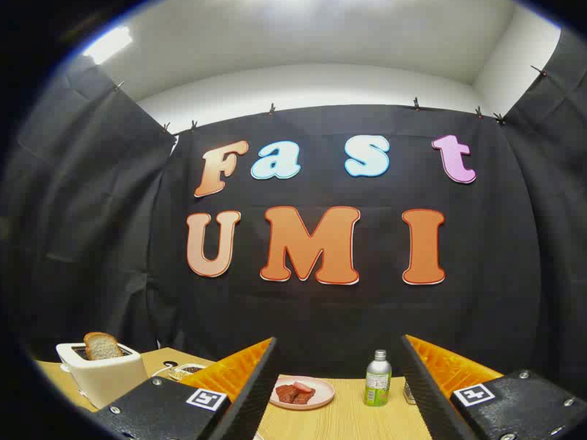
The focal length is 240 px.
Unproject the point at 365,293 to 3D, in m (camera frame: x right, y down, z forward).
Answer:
(0.237, 0.284, 0.741)

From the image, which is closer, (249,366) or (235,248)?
(249,366)

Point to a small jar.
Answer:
[409, 391]

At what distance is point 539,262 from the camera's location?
0.526m

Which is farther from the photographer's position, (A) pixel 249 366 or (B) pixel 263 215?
(B) pixel 263 215

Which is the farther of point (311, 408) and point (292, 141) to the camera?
point (292, 141)

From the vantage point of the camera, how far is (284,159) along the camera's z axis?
1.071 meters

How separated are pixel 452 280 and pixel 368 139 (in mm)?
777

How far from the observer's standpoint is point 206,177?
1.191 metres

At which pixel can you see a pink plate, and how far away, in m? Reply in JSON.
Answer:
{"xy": [304, 393], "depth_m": 0.457}

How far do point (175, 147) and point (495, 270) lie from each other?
1918 mm

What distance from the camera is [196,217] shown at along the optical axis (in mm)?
1094

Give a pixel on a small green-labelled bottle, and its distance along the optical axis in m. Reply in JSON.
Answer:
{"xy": [378, 378], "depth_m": 0.378}

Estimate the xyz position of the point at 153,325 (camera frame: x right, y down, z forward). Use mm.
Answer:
(-759, 573, 955)

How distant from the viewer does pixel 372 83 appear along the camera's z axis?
4.318 feet

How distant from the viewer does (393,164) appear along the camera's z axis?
905mm

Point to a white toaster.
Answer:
(102, 375)

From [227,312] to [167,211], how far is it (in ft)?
2.336

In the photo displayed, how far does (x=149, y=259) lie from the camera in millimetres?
1111

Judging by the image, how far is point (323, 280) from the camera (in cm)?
79.5

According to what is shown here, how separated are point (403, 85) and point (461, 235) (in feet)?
4.148
